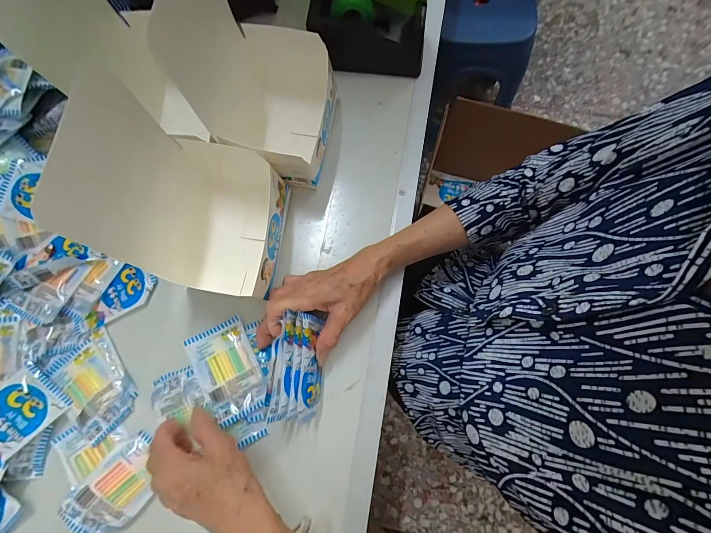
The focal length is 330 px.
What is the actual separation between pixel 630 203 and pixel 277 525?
0.360 meters

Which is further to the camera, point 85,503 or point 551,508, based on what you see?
point 85,503

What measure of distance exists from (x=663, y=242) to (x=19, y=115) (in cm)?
61.9

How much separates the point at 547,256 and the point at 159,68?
1.555 feet

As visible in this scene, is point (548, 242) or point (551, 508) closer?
point (551, 508)

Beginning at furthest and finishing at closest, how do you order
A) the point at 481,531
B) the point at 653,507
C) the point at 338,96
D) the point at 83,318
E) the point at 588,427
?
the point at 481,531
the point at 338,96
the point at 83,318
the point at 588,427
the point at 653,507

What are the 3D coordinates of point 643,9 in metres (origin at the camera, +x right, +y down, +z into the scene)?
(1.124, -1.001, 1.295)

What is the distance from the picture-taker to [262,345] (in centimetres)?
36.8

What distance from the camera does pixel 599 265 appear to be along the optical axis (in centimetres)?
23.3

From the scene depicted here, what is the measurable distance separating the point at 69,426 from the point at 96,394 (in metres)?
0.046

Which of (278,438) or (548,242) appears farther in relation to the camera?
(278,438)

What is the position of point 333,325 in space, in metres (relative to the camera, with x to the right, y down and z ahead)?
(-0.023, 0.060, 0.342)

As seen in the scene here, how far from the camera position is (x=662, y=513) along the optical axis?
15.1 cm

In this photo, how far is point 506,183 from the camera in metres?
0.366

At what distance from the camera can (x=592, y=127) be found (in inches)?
46.25

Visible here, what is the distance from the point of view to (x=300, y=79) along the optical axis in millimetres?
423

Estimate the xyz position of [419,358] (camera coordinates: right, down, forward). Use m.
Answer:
(0.085, 0.122, 0.442)

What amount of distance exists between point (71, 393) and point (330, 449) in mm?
295

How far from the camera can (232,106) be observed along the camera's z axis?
44.4 centimetres

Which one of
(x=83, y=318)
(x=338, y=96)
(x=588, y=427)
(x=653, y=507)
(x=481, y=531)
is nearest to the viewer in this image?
(x=653, y=507)

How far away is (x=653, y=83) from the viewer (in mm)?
1223

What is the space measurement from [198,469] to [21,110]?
0.443 m

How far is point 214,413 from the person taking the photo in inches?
13.87
